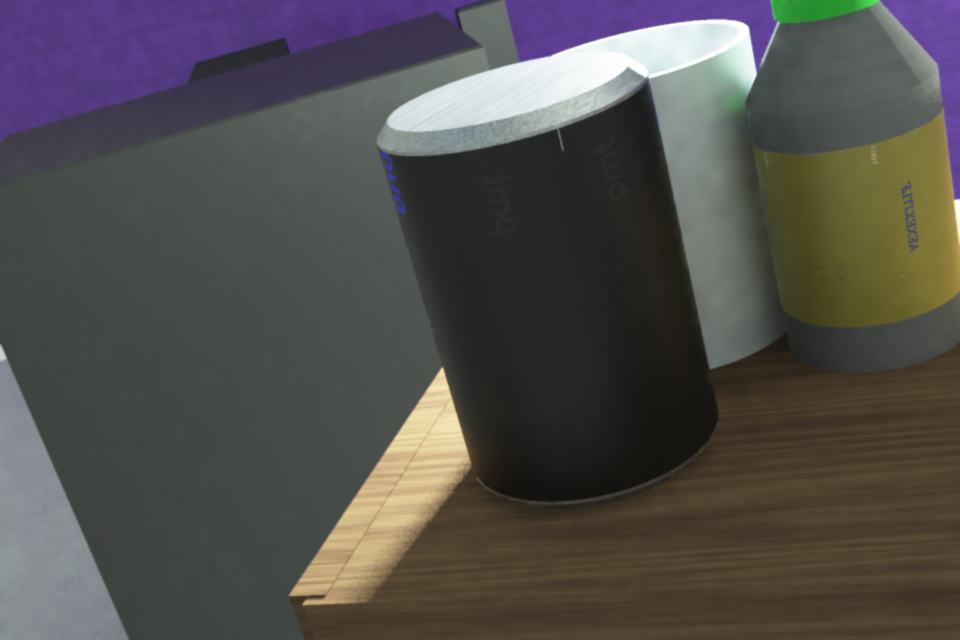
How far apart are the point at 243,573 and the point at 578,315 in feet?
5.804

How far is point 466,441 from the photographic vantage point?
358mm

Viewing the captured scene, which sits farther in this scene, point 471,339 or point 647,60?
point 647,60

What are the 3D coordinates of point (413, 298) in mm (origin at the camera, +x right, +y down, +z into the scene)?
(-100, -32, 1885)

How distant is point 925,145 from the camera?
1.144 feet

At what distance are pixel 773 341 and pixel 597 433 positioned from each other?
103mm

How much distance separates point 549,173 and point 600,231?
0.067 feet

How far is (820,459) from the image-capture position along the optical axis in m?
0.334

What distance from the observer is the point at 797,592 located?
287mm

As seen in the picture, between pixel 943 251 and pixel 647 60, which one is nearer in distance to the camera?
pixel 943 251

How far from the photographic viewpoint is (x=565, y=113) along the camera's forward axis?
0.987 feet

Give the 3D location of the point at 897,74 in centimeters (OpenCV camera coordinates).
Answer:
(11.4, -6.7, 34.2)

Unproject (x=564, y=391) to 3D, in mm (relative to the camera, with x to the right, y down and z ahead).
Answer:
(22, 19, 324)

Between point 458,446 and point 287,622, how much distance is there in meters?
1.727

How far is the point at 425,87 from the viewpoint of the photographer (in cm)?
178.4

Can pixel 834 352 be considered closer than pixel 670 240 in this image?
No

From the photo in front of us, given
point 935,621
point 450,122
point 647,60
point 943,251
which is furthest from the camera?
point 647,60

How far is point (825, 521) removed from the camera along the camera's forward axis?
12.10 inches

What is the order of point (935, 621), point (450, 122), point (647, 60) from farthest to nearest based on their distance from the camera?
point (647, 60)
point (450, 122)
point (935, 621)

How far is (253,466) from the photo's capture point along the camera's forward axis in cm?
193.3

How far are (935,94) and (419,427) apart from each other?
188 millimetres

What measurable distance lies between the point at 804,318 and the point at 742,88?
0.238 feet

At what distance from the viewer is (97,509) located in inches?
75.39
